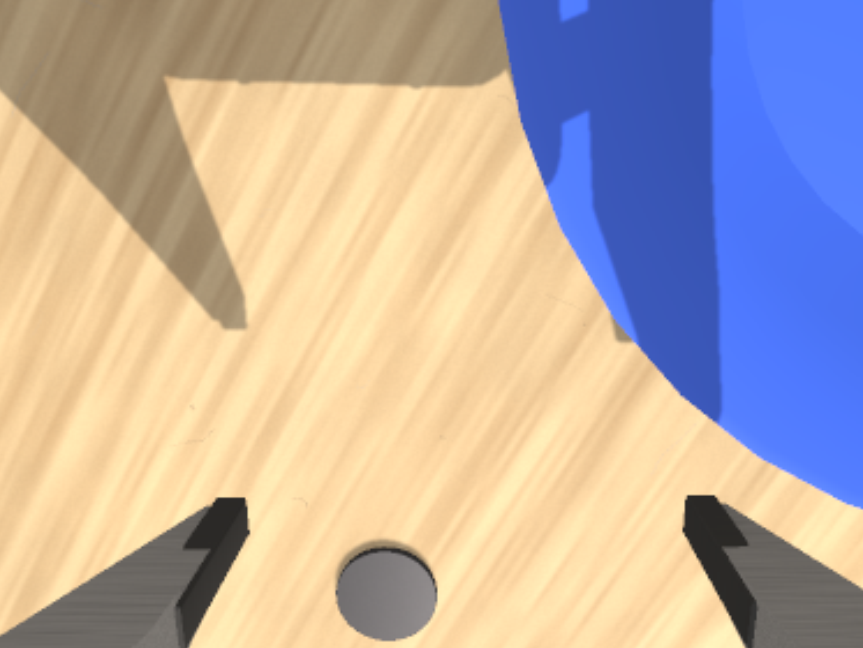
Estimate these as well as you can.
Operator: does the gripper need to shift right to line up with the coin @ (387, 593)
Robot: no
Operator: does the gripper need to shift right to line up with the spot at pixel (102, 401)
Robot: no
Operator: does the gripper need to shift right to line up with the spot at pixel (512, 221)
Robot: yes
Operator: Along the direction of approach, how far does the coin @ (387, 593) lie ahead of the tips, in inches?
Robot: Looks like 1.0 in.
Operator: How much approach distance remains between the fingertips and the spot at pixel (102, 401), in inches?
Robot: 1.3 in more.
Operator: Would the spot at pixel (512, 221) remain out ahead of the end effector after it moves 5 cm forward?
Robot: no
